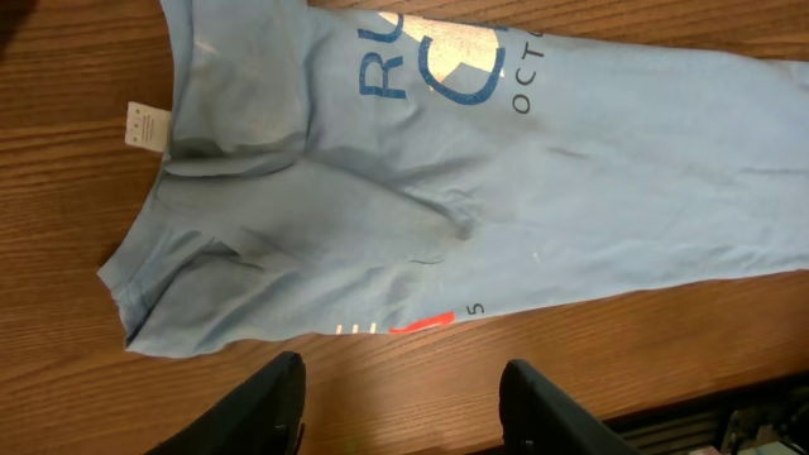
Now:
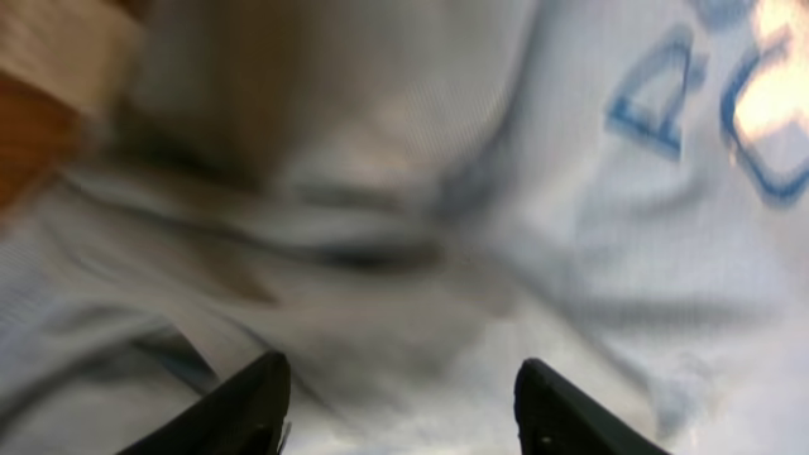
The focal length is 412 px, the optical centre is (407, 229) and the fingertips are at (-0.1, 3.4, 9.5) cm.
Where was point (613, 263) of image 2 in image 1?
[400, 156]
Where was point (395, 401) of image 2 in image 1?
[321, 246]
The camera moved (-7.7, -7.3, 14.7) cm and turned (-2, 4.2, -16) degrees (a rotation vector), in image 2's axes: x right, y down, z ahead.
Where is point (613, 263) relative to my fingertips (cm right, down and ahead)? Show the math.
Same point in image 1: (400, 156)
Lens distortion: small
With the camera's turn undone = (400, 156) rotated by (2, -4.2, 16) degrees = (393, 138)
Shift in x = 393 - 613 = -220 px
Pixels from centre = 393 - 407 = -14 px
Depth = (focal length × move right - pixels from centre × move ahead) / shift = (412 × (-7.7) - (-14) × 14.7) / (-220) = (-3172.4 - (-205.8)) / (-220) = -2966.6 / (-220) = 13.5 cm
Right of the camera = (x - centre x) × depth / focal length = (613 - 407) × 13.5 / 412 = 6.8 cm
Down from the camera = (y - centre y) × depth / focal length = (263 - 229) × 13.5 / 412 = 1.1 cm
Offset = (right, down, depth) - fingertips = (6.8, 1.1, 13.5) - (-0.1, 3.4, 9.5) = (6.9, -2.3, 4.0) cm
Between the fingers? no
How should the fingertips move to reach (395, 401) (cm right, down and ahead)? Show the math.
Same point in image 1: (321, 246)
Lens distortion: small
With the camera's turn undone = (321, 246) rotated by (2, -4.2, 16) degrees = (290, 203)
Shift in y = 203 - 401 = -198 px
Pixels from centre = 203 - 229 = -26 px
Depth = (focal length × move down - pixels from centre × move ahead) / shift = (412 × (-7.3) - (-26) × 14.7) / (-198) = (-3007.6 - (-382.2)) / (-198) = -2625.4 / (-198) = 13.3 cm
Right of the camera = (x - centre x) × depth / focal length = (395 - 407) × 13.3 / 412 = -0.4 cm
Down from the camera = (y - centre y) × depth / focal length = (401 - 229) × 13.3 / 412 = 5.6 cm
Offset = (right, down, depth) - fingertips = (-0.4, 5.6, 13.3) - (-0.1, 3.4, 9.5) = (-0.3, 2.2, 3.8) cm
Between the fingers? no
